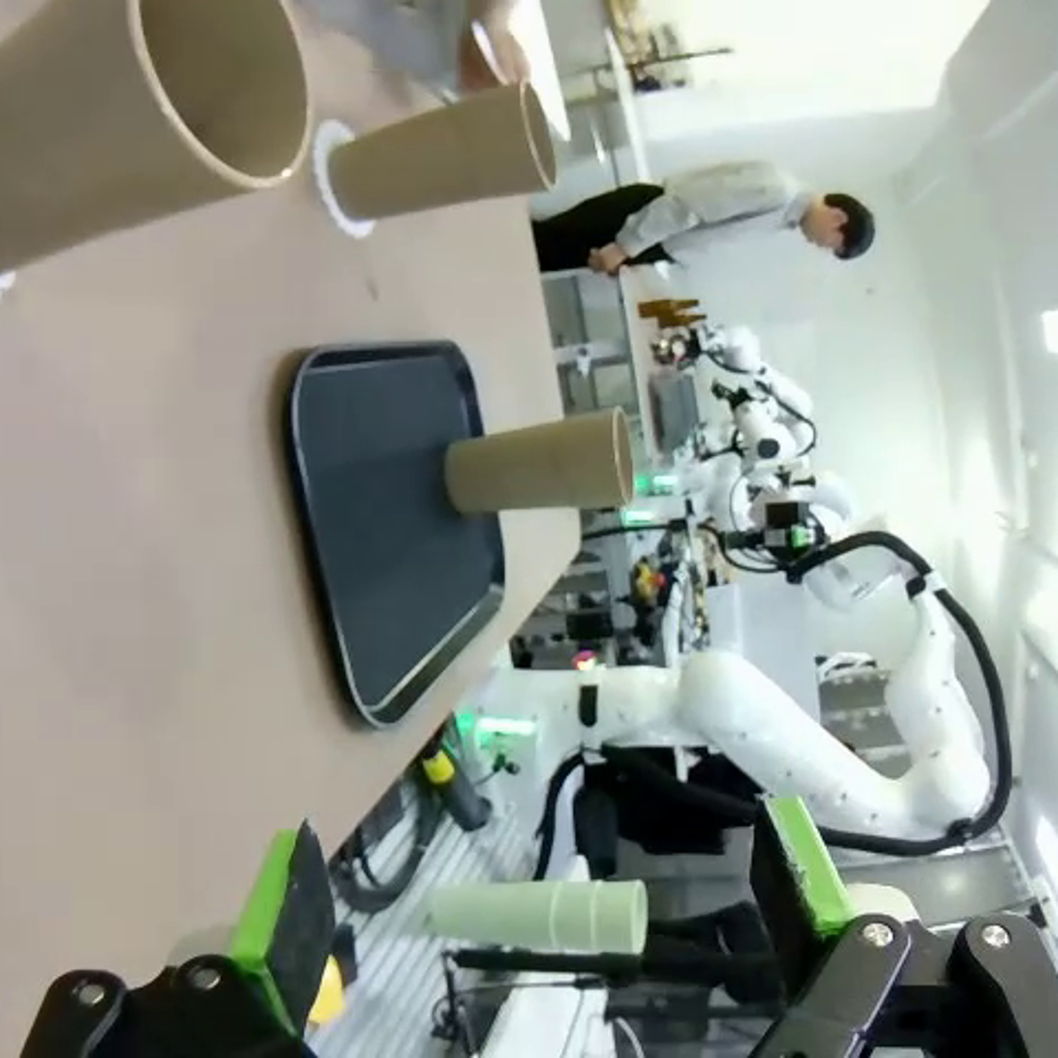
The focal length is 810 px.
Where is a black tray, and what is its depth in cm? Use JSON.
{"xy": [404, 571], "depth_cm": 61.9}
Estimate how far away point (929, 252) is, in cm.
403.7
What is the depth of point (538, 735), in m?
1.05
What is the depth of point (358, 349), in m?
0.55
